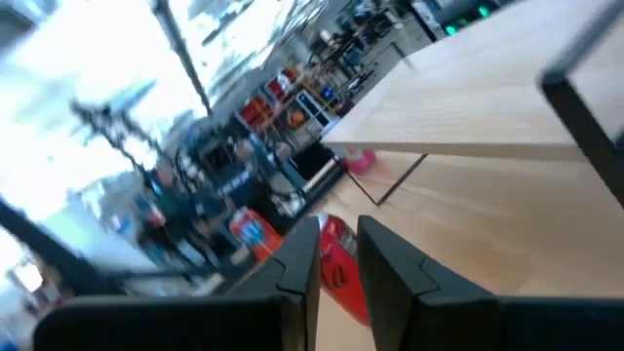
Query: How far in front of the tool tip does the red can @ (338, 262) sit along the gripper's axis, ignoring sideways offset?
Result: About 0.152m
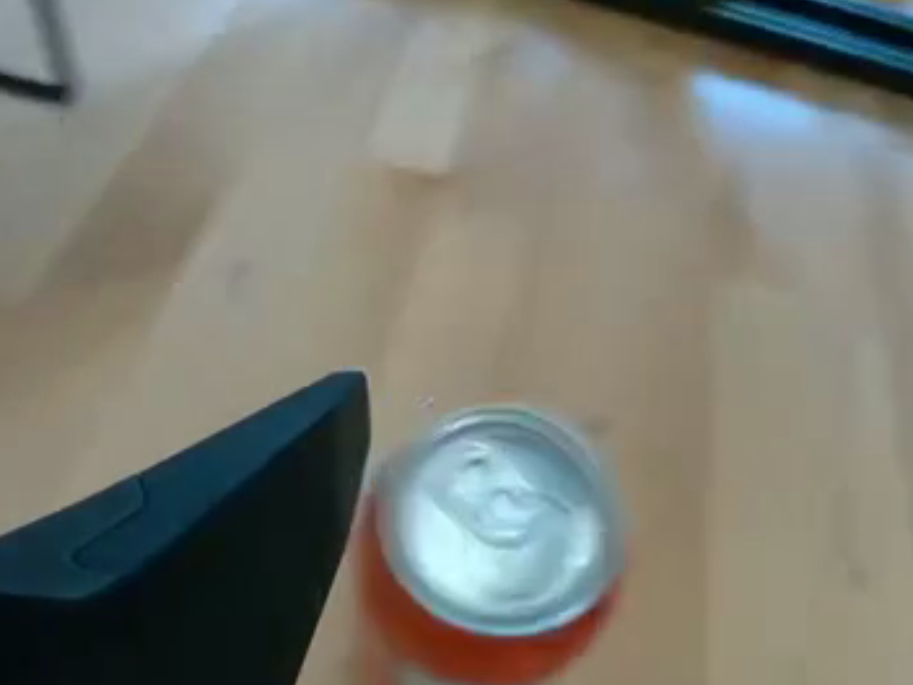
Query: How far in front of the tool tip does the can @ (491, 551) sit along the gripper's axis, ignoring sideways offset?
Result: About 0.058m
